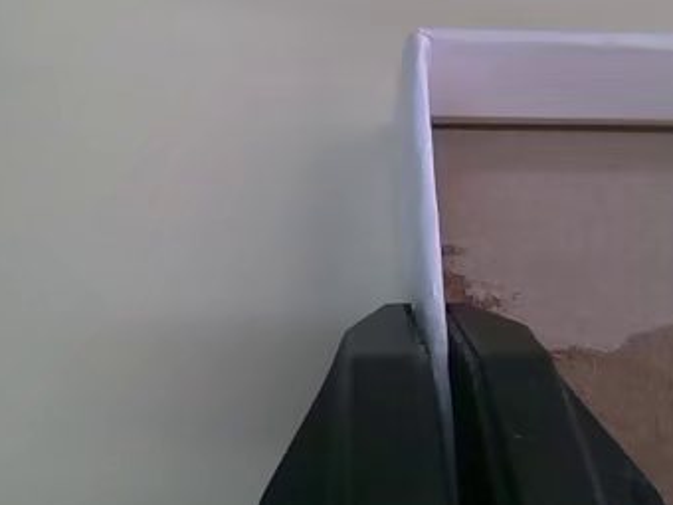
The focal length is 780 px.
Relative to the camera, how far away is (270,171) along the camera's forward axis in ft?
0.386

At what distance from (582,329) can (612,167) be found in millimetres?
27

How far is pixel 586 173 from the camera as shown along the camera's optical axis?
0.380ft

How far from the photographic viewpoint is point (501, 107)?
115 millimetres

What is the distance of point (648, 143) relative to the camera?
0.391ft

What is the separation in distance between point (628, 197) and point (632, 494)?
0.205ft

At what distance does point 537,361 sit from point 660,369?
0.130 feet

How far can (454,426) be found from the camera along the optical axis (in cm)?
7.5

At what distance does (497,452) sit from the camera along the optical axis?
64 millimetres

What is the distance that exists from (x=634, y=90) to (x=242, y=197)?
5.9 centimetres

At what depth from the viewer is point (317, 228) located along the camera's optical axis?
11.4cm

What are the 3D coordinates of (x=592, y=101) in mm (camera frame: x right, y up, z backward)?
(38, 22, -114)

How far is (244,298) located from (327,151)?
2.7 centimetres

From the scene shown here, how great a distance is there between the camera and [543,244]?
0.360 ft

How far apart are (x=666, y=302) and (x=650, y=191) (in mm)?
18

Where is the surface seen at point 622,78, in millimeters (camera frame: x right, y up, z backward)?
(41, 25, -110)

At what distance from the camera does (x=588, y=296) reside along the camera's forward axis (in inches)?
4.21

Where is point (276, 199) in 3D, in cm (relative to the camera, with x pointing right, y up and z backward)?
(-0.9, 0.8, -11.6)
